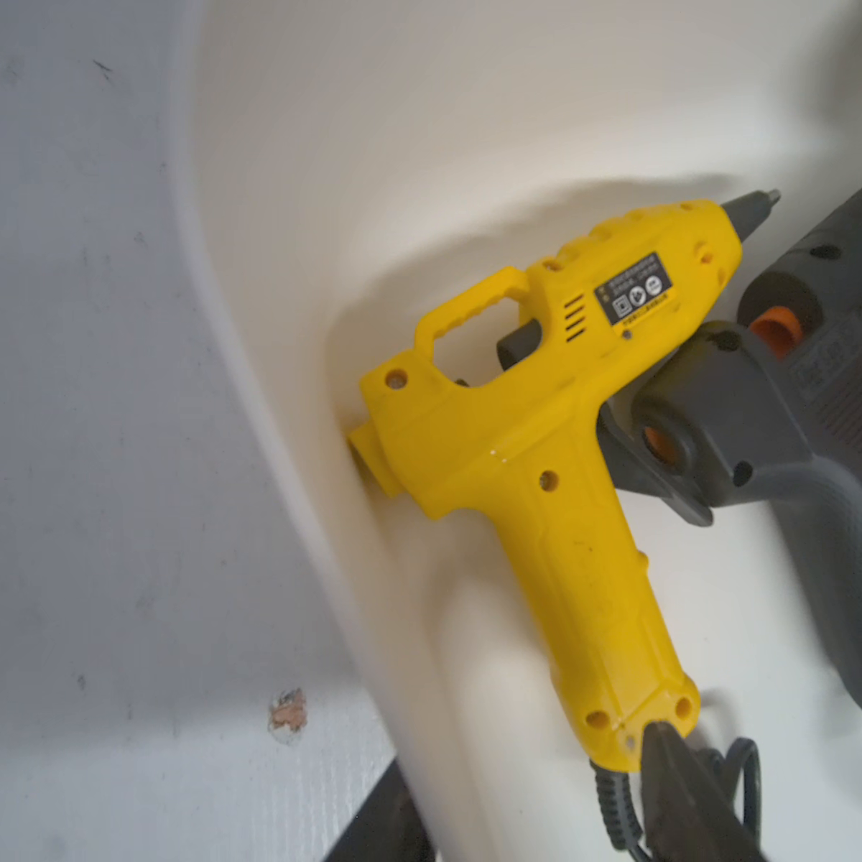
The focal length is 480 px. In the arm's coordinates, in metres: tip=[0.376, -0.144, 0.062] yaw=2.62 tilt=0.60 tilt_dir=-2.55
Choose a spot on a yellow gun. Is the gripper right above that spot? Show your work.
Yellow gun: pixel (495, 447)
Spot straight below the gripper: (454, 646)
Error right in the image ~ 0.001 m
Error up in the image ~ 0.049 m
Image right, in the arm's axes = (cos(yaw), sin(yaw)) = (cos(2.62), sin(2.62)) = (-0.867, 0.498)
Image up, in the arm's axes = (-sin(yaw), cos(yaw)) = (-0.498, -0.867)
Move = error right * image right + error up * image up = 0.001 * (-0.867, 0.498) + 0.049 * (-0.498, -0.867) = (-0.025, -0.042) m
Goal = tip + move = (0.376, -0.144) + (-0.025, -0.042) = (0.351, -0.186) m
Distance to move = sqrt((-0.025)**2 + (-0.042)**2) = 0.049 m
Lined up (within 0.02 m)? 0.049 >= 0.02, so no
